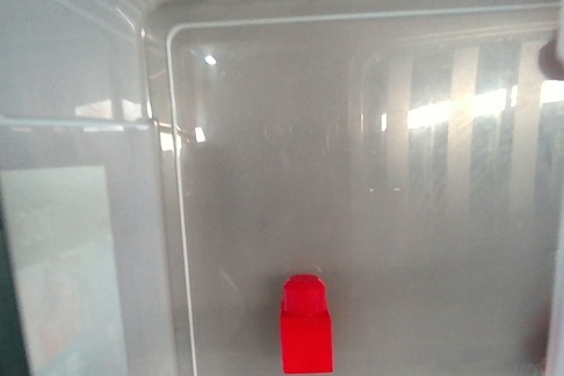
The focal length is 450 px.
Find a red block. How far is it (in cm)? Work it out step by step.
Pixel: (308, 329)
Opposite edges: (306, 274), (306, 374)
Size in pixels = 374 - 274 = 100 px
Physical size ≈ 6.0 cm
Distance = focal length · physical size / size in pixels = 450 · 6.0 / 100 = 27.0 cm
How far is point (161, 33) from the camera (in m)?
0.269
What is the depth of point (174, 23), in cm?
26.7
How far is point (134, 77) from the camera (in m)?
0.267
